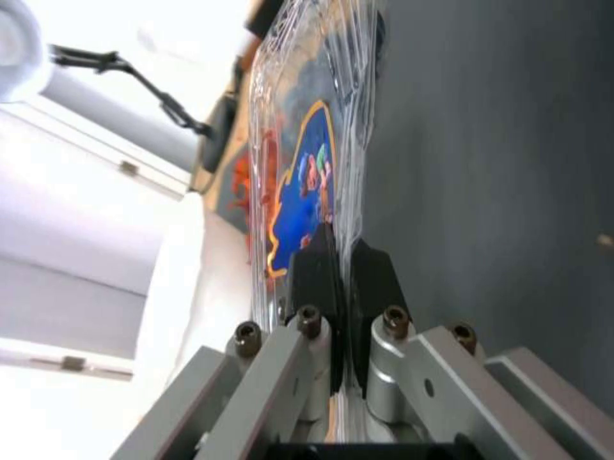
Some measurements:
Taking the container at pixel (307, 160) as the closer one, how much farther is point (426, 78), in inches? 4.7
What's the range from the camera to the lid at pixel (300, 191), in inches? 5.9
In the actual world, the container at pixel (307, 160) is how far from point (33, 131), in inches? 38.1
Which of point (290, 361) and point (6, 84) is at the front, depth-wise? point (290, 361)
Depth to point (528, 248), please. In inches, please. 6.8
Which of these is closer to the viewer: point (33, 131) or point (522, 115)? point (522, 115)
